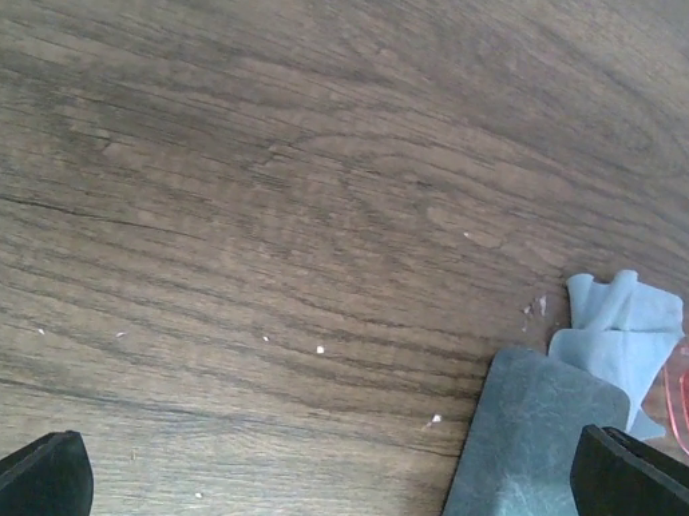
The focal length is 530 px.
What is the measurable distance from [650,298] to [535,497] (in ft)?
0.511

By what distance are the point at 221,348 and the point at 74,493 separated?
0.372ft

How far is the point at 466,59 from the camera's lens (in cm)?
26.0

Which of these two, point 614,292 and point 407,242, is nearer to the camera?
point 407,242

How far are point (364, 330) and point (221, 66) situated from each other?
12.4 centimetres

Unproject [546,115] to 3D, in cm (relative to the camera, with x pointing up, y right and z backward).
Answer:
(7.6, 10.7, -28.3)

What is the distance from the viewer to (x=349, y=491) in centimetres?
22.2

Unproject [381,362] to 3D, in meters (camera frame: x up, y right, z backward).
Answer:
(-0.046, 0.016, -0.232)

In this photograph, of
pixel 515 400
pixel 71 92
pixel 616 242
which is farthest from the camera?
pixel 616 242

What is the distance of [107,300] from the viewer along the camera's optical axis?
0.184m

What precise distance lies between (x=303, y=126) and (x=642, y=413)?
253 millimetres

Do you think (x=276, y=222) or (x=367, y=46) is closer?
(x=276, y=222)

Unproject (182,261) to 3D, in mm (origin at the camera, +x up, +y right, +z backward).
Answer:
(-1, -61, -196)

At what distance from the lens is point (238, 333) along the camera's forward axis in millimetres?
204

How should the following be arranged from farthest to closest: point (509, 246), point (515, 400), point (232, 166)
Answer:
point (509, 246), point (515, 400), point (232, 166)

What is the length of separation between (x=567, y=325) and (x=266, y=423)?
172mm

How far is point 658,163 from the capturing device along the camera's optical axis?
323mm

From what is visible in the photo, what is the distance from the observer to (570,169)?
28.9 centimetres

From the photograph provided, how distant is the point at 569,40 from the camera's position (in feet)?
0.961

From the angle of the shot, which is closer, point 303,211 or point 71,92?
point 71,92

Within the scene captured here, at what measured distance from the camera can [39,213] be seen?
0.175m

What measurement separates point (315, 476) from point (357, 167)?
0.435 ft

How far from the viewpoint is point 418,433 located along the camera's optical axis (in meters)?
0.239
